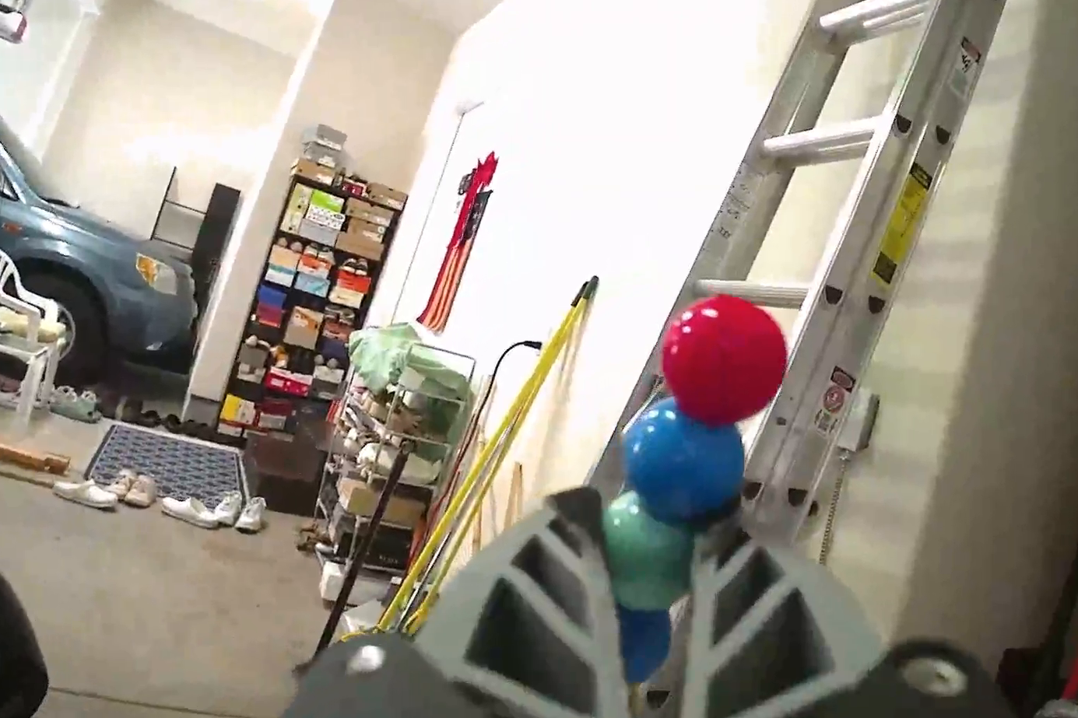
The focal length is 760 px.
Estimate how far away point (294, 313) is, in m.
5.028
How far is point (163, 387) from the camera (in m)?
5.221
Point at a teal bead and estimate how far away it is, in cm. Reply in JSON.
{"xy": [647, 549], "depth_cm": 10.0}
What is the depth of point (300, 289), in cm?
504.5
